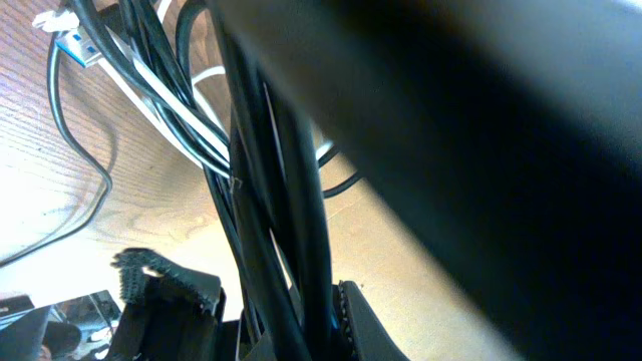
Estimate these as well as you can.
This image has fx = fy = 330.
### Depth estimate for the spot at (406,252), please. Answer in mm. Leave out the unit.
872

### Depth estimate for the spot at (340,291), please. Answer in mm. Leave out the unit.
82

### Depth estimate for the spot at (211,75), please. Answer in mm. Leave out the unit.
275

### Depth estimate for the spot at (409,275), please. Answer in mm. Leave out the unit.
859

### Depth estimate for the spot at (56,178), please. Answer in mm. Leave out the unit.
275

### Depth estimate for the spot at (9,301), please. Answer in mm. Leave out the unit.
440

